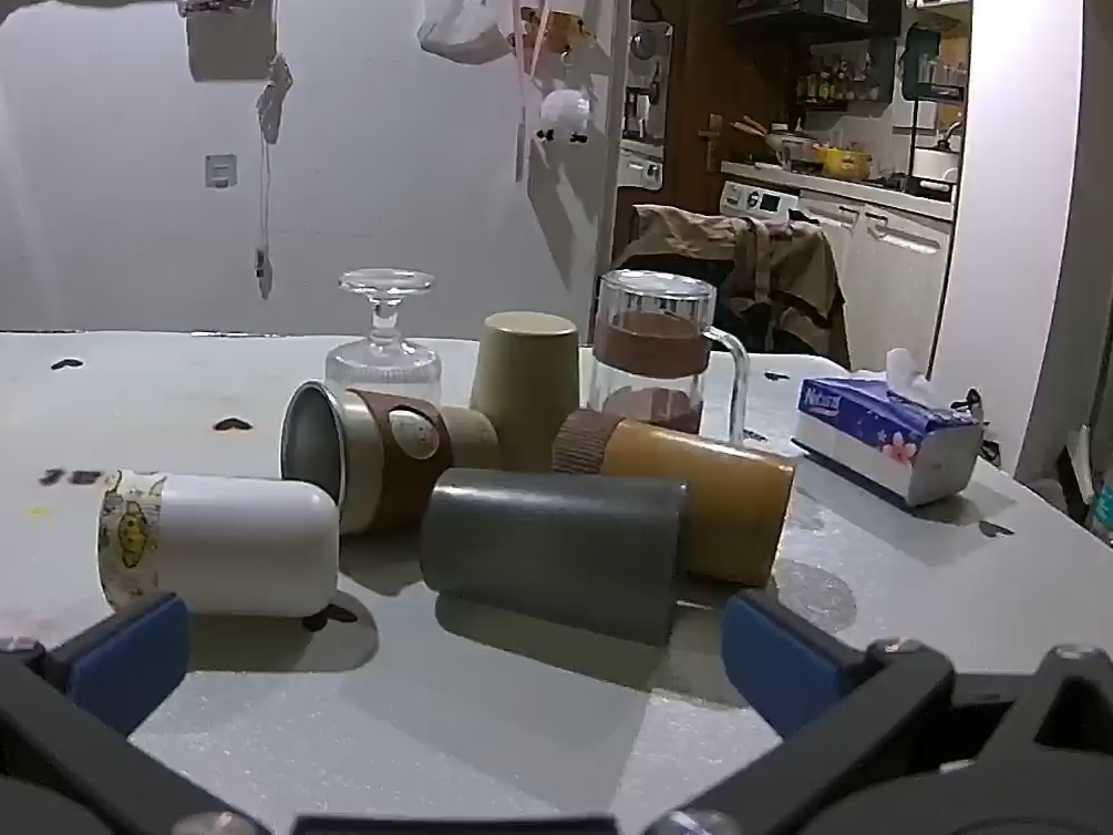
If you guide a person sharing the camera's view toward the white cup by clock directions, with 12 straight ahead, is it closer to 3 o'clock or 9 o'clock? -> 9 o'clock
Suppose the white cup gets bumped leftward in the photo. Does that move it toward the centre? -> no
